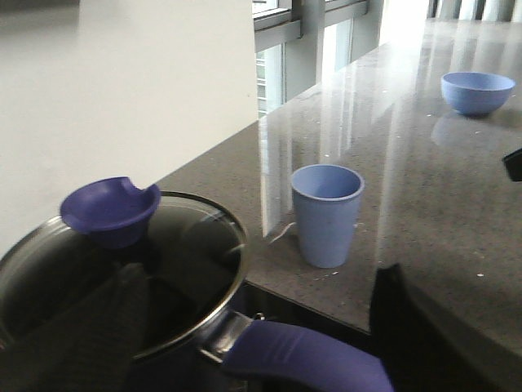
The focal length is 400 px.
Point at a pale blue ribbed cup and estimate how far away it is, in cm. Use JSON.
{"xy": [327, 191], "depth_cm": 48.6}
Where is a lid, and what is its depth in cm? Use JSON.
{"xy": [191, 251], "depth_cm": 27.7}
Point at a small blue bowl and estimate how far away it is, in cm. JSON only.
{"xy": [474, 93], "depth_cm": 84.3}
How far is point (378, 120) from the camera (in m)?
0.894
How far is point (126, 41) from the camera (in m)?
0.556
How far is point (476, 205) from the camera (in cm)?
59.0
